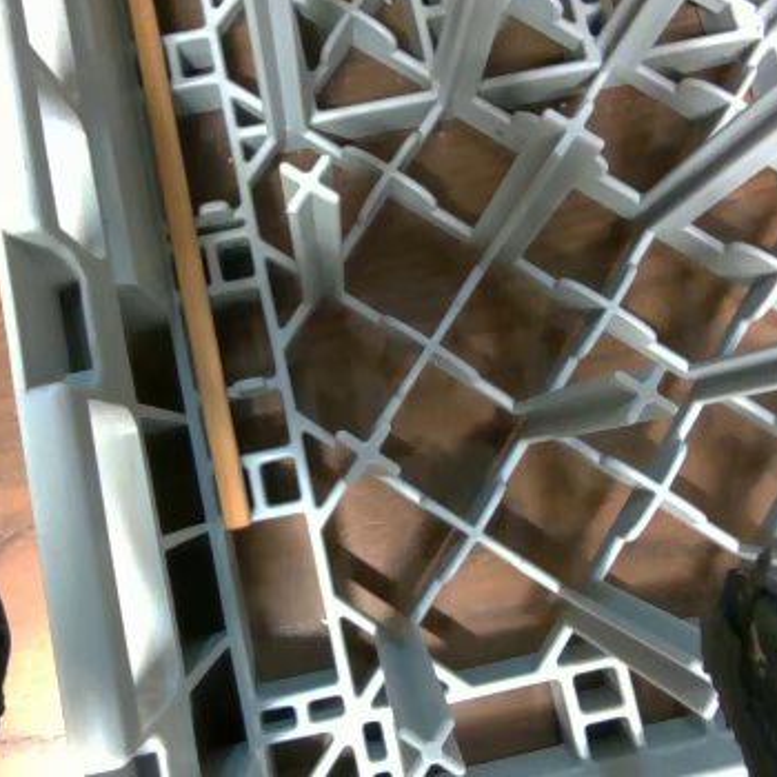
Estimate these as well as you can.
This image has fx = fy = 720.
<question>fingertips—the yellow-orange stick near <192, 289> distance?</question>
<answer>The Euclidean distance from the gripper fingertips to the yellow-orange stick near <192, 289> is 13.1 centimeters.</answer>
